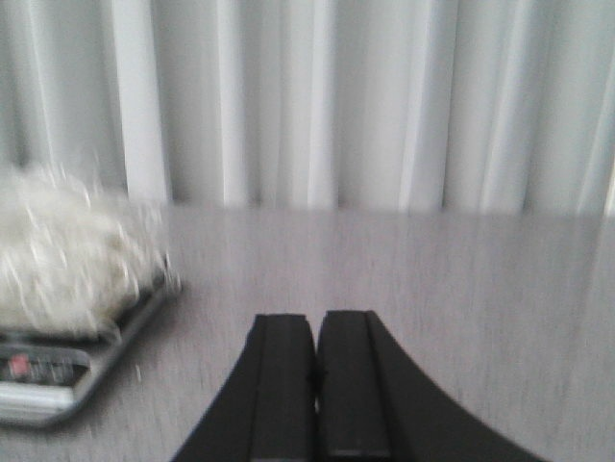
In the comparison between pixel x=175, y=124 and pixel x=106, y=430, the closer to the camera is pixel x=106, y=430.
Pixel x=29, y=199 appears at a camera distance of 13.9 in.
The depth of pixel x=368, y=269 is 20.1 in.
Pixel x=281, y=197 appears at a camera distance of 29.3 in.
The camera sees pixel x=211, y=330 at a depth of 15.3 in.
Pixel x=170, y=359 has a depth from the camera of 13.8 in.
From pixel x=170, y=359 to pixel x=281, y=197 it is 16.6 in.
